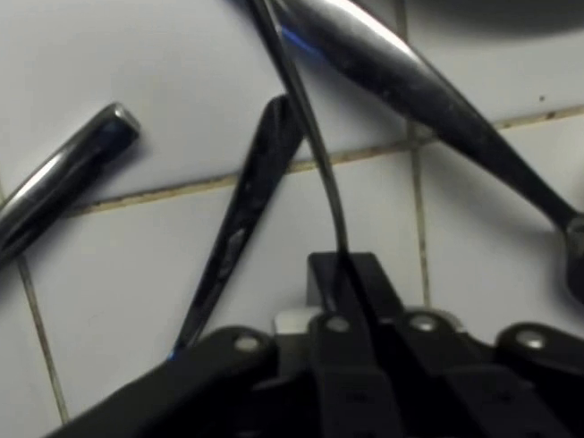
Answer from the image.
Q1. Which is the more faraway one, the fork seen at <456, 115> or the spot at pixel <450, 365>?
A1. The fork seen at <456, 115>

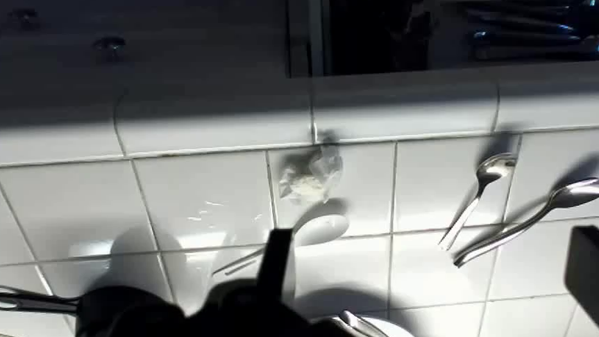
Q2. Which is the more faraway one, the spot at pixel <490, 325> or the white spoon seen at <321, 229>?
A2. The spot at pixel <490, 325>

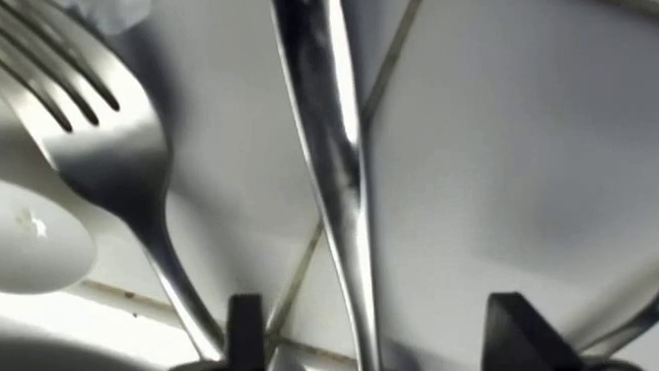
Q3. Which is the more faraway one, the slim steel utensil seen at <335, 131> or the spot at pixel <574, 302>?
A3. The spot at pixel <574, 302>

